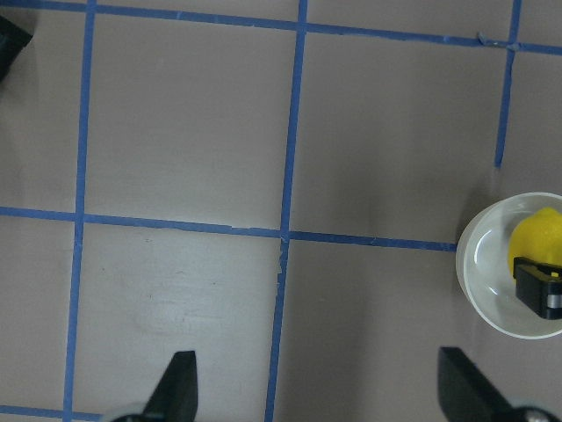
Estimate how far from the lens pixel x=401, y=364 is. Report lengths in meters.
About 0.491 m
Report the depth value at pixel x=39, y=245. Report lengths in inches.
About 18.7 in
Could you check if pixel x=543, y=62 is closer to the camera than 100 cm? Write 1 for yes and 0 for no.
1
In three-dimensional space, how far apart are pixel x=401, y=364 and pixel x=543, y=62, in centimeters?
About 39.2 cm
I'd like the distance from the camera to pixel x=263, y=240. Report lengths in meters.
About 0.479 m
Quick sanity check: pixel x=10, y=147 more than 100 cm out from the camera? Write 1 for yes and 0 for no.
0
